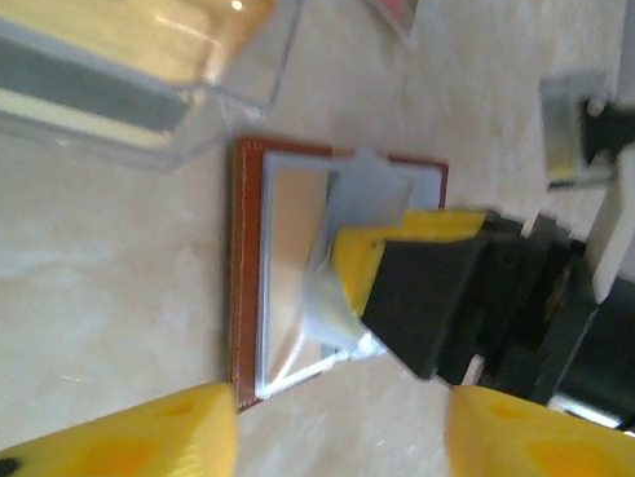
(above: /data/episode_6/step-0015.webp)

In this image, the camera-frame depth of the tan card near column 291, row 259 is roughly 21cm.
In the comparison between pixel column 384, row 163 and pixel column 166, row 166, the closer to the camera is pixel column 166, row 166.
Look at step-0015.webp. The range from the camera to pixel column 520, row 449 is 7cm.
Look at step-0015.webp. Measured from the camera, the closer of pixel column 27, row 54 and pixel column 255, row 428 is pixel column 27, row 54.
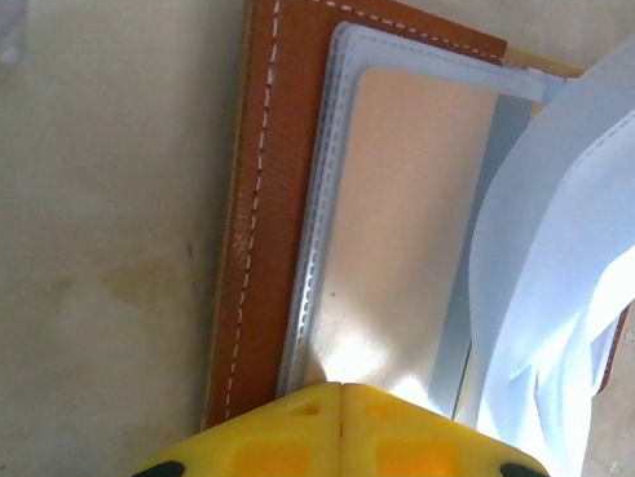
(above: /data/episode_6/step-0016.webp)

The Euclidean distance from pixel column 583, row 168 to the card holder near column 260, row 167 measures 6cm.
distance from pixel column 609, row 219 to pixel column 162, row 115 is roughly 8cm
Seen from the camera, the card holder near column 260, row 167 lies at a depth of 7cm.
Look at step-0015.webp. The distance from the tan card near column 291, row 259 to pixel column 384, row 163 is 7cm.
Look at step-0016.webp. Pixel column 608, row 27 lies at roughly 14cm from the camera.
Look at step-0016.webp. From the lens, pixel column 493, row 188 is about 10cm away.
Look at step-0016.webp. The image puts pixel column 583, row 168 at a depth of 9cm.
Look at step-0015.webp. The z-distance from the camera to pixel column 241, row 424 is 21cm.
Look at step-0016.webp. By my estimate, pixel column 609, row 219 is 10cm from the camera.
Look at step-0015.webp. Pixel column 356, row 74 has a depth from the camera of 24cm.
